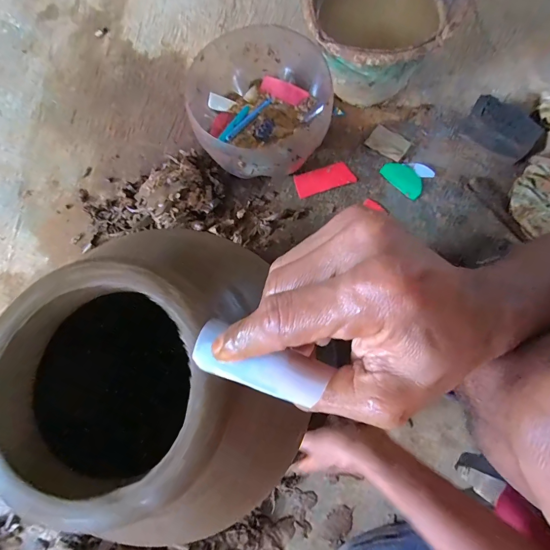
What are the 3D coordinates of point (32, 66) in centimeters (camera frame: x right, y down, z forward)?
(-52.4, -45.0, 73.3)

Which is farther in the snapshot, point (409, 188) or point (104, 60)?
point (104, 60)

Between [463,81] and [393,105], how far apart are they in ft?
0.540

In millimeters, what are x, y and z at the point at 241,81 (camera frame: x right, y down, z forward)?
(-67, -382, 671)

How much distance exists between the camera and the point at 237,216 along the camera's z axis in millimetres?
631

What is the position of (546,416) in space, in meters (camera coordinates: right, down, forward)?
(0.109, 0.057, 0.136)

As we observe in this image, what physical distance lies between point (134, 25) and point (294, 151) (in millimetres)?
527

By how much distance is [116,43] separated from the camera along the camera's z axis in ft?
2.437

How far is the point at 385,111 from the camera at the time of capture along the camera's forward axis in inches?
26.33

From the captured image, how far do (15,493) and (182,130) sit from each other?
65.9 cm

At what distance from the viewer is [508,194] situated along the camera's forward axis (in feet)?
2.038

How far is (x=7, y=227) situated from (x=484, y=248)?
88.6 centimetres

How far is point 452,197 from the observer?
24.76 inches

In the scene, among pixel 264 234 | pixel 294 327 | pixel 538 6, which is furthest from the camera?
pixel 538 6

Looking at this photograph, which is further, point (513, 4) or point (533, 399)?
point (513, 4)

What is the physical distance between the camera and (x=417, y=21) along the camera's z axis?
61.9cm

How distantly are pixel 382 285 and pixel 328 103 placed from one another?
0.496 metres

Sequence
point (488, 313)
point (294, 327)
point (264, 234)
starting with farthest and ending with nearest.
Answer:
1. point (264, 234)
2. point (488, 313)
3. point (294, 327)

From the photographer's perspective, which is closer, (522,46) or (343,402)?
(343,402)

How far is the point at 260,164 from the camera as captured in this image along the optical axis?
0.557m

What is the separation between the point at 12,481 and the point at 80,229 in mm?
558

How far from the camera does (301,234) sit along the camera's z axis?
62.4 cm

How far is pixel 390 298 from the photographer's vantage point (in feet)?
0.408
